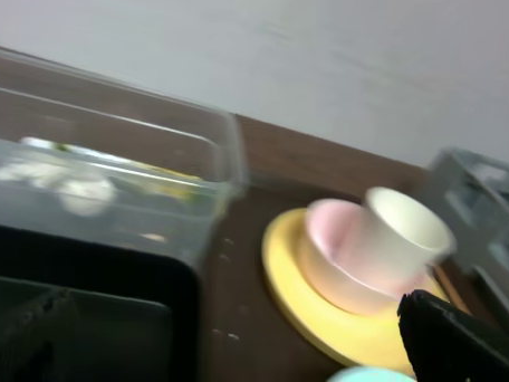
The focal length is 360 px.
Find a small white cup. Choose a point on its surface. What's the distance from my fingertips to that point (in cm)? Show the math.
Where the fingertips would meet: at (234, 310), depth ≈ 9.5 cm
Small white cup: at (400, 240), depth ≈ 28.4 cm
Ahead = object depth - fingertip depth = 28.4 - 9.5 = 18.9 cm
Right of the fingertips ≈ 12.8 cm
Down from the fingertips ≈ 1.2 cm
Straight-line distance = √(ahead² + right² + down²) = √(18.9² + 12.8² + 1.2²) = 22.9 cm
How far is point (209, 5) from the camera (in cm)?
52.4
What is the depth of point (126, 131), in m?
0.34
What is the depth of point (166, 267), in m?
0.26
